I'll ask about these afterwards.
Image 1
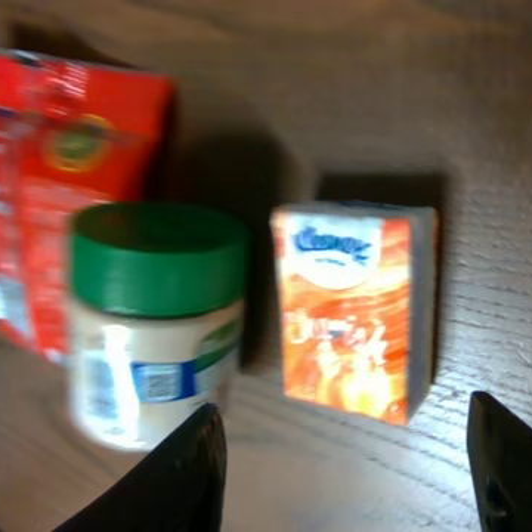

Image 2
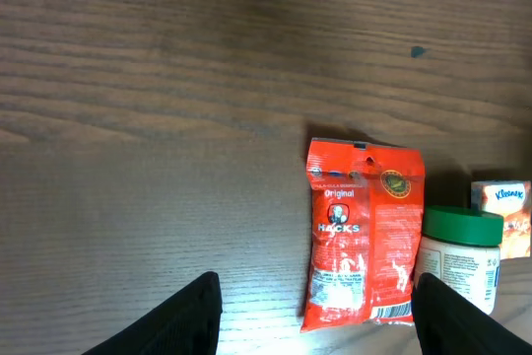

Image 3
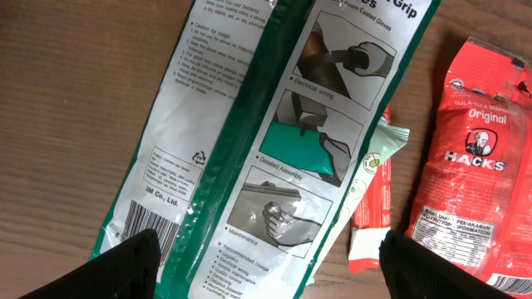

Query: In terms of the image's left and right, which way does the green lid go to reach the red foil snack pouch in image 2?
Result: left
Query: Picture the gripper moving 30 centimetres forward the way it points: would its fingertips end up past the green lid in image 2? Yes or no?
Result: yes
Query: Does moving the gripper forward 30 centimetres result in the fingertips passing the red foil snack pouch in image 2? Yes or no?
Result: yes
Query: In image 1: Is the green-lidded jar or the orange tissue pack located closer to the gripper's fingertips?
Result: the orange tissue pack
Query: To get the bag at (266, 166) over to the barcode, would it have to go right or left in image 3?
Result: left
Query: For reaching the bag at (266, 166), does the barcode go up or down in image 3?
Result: up
